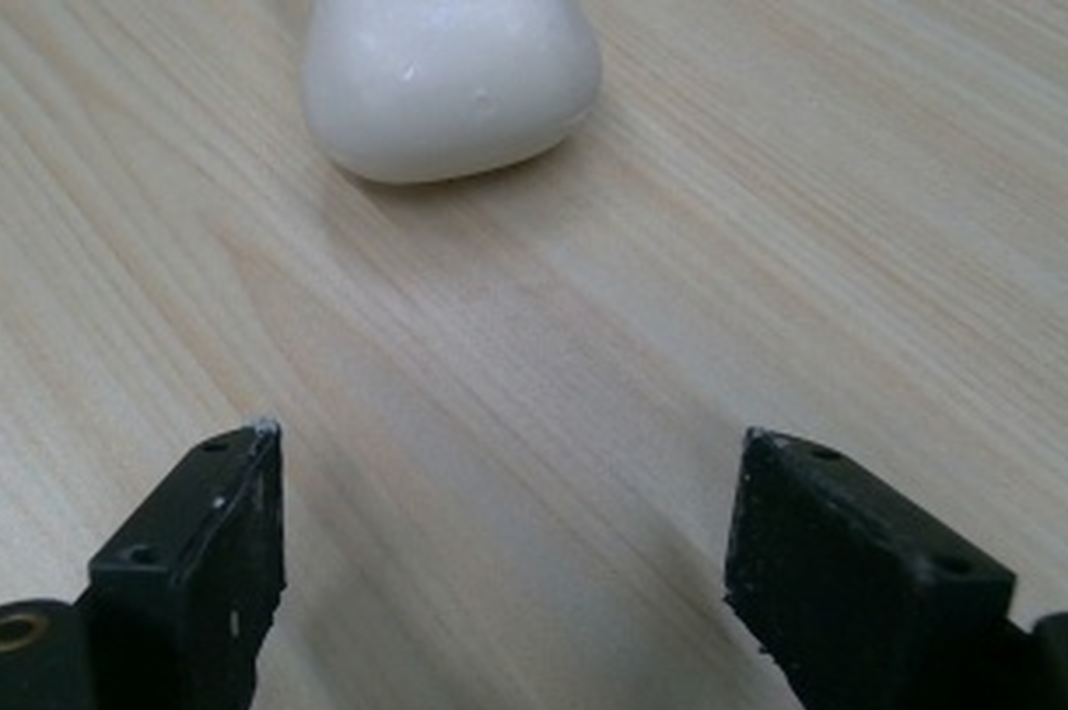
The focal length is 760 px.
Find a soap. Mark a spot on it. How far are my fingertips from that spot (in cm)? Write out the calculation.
Where the fingertips would meet: pixel (493, 463), depth ~ 11.2 cm
Soap: pixel (446, 82), depth ~ 12.2 cm
Forward = object depth - fingertip depth = 12.2 - 11.2 = 1.0 cm
Right of the fingertips ~ -0.7 cm
Down from the fingertips ~ -6.1 cm
Distance = sqrt(forward**2 + right**2 + down**2) = sqrt(1.0**2 + (-0.7)**2 + (-6.1)**2) = 6.2 cm
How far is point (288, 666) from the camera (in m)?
0.114
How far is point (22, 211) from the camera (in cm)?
14.6
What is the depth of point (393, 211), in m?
0.143
